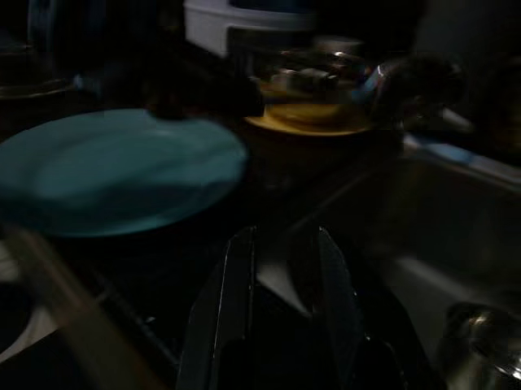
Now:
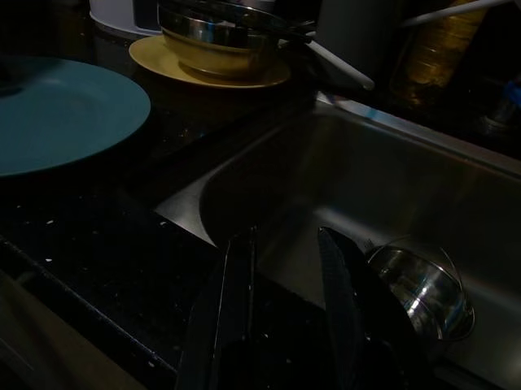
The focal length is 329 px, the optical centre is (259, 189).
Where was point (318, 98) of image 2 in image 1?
[407, 141]
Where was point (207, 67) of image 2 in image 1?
[297, 115]
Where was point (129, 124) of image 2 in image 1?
[225, 176]
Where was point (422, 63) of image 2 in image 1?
out of view
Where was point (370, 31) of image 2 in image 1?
[469, 71]
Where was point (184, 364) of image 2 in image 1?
on the gripper
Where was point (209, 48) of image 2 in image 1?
[298, 97]
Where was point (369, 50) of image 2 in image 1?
[466, 91]
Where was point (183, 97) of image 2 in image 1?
[272, 145]
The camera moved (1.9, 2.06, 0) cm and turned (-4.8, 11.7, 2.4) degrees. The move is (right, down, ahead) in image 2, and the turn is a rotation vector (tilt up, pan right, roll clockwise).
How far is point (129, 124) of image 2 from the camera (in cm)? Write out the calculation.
Match in image 1: (225, 176)
Lens distortion: small
With the camera's turn undone = (225, 176) rotated by (4.8, -11.7, -2.4) degrees = (153, 150)
Parallax in y = 150 - 124 = 26 px
Pixels from centre = 150 - 189 = -39 px
Depth = (focal length · move down - pixels from centre · move ahead) / parallax = (329 · 2.06 - (-39) · 0) / 26 = (677.74 - 0) / 26 = 677.74 / 26 = 26.1 cm
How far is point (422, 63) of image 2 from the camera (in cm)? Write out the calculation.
Match in image 1: out of view, so can't triangulate
Depth by eye ≈ 48.1 cm
